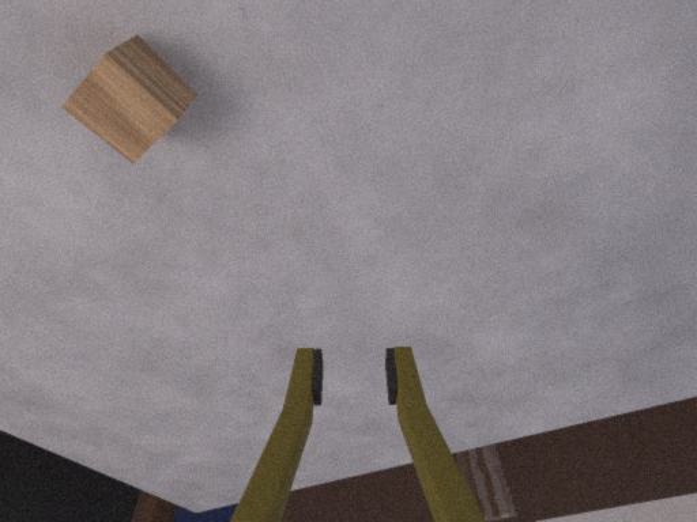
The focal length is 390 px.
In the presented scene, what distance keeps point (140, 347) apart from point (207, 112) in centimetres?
20.9

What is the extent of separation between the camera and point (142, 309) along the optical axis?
28.5cm

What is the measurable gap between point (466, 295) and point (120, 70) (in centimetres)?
24.4

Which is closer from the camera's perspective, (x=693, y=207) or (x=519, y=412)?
(x=693, y=207)

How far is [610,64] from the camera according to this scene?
7.40 inches

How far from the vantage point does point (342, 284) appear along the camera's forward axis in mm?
277

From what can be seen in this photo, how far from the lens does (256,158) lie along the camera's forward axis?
21.2 cm

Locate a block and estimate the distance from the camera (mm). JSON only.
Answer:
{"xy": [130, 98], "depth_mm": 159}

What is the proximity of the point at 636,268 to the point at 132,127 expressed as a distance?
322mm

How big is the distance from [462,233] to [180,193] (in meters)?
0.172

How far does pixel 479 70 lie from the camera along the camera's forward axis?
7.37 inches

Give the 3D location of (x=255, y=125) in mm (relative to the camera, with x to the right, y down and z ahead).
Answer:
(-48, -69, 201)

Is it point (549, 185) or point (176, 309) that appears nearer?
point (549, 185)

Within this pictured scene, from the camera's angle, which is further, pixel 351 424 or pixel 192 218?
pixel 351 424

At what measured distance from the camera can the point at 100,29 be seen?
0.170m

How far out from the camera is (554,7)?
17.2 cm

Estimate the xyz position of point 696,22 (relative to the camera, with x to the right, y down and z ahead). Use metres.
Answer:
(0.157, -0.108, 0.178)

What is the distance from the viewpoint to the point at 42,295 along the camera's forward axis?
273 mm
